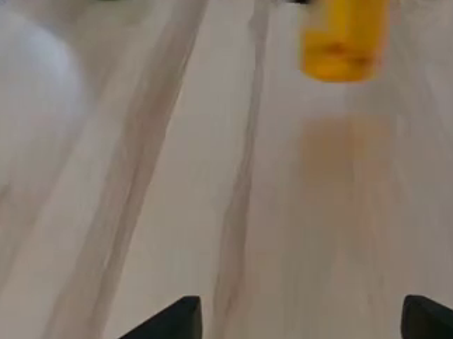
**Say how far the tool tip is from the bottle at pixel x=344, y=28. Answer in mm. Return JSON.**
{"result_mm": 141}

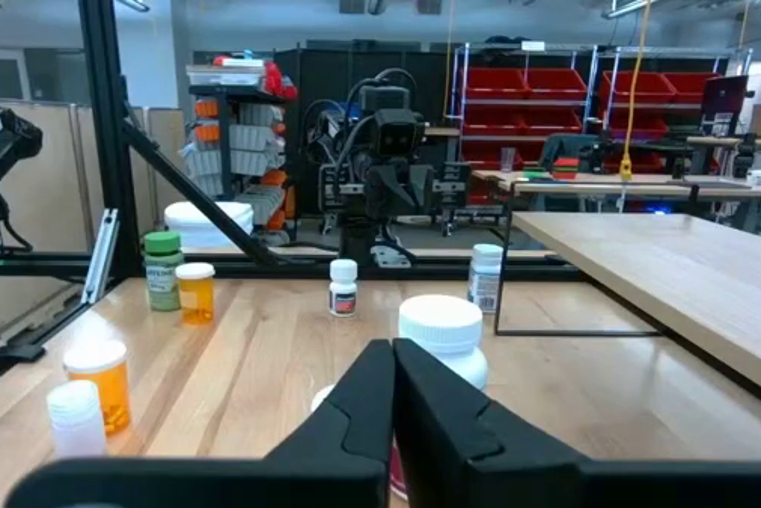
**Say how far the tool tip is from the cap at pixel x=440, y=321. Answer in mm. Return JSON.**
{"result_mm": 182}

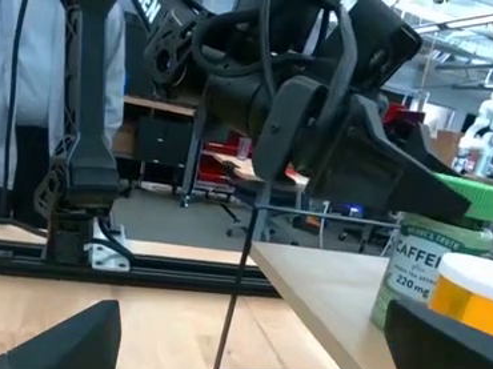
**Say how far the tool tip is from the white bottle cap at pixel x=485, y=277. Answer in mm. Return JSON.**
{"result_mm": 125}

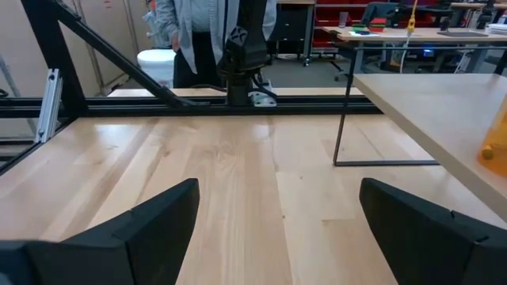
**Say how far the tool tip is from the bottle. Answer in mm. Return JSON.**
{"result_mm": 148}

